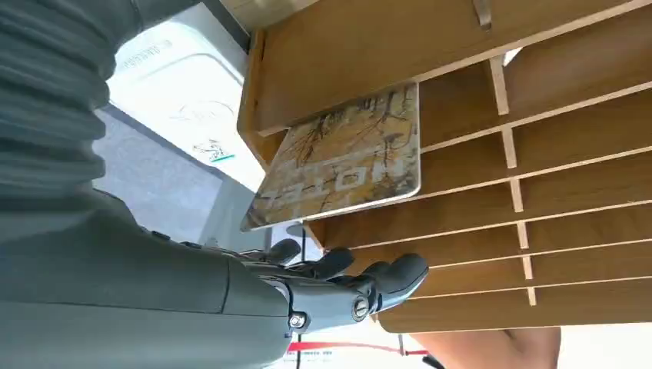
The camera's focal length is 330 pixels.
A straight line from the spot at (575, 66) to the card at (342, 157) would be 9.0 cm long.
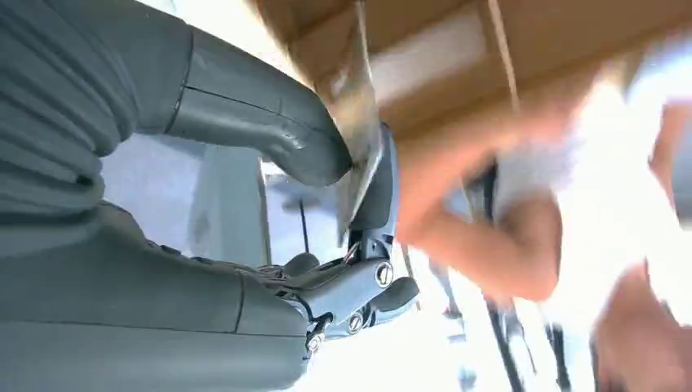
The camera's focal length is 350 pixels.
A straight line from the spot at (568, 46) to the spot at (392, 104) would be 9.6 cm long.
